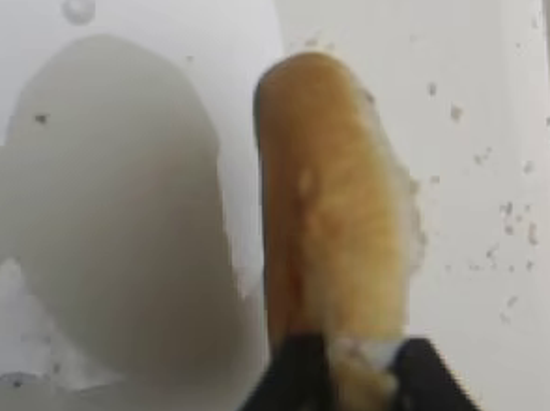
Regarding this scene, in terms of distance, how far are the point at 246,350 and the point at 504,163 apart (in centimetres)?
8.2

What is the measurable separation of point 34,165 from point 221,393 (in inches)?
2.55

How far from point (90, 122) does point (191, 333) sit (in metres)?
0.050

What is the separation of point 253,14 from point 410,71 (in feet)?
0.139

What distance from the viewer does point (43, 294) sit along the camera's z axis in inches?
7.14

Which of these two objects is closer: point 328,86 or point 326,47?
point 328,86

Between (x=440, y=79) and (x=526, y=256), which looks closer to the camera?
(x=440, y=79)

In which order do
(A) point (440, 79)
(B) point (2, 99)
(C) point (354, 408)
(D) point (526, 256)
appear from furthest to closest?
(D) point (526, 256)
(A) point (440, 79)
(B) point (2, 99)
(C) point (354, 408)

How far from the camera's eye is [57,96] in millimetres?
176

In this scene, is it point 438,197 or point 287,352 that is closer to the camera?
point 287,352

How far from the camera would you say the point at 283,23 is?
194 mm

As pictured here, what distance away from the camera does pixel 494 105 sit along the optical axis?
8.87 inches

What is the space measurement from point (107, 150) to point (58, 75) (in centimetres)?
1.7

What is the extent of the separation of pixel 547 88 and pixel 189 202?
101mm

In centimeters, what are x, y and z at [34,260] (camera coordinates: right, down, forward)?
(-4.5, 1.0, 18.0)

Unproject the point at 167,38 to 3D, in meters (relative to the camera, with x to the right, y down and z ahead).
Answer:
(-0.021, -0.033, 0.184)

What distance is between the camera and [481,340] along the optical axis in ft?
0.779

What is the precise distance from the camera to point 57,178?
179 millimetres

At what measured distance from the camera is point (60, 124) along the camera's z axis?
6.97 inches

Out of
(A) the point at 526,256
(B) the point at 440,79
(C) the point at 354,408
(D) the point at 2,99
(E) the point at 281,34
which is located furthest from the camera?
(A) the point at 526,256

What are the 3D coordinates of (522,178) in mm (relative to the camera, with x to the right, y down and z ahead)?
(64, -7, 234)

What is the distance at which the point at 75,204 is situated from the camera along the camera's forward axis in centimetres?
18.1

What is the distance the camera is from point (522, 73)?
0.747ft
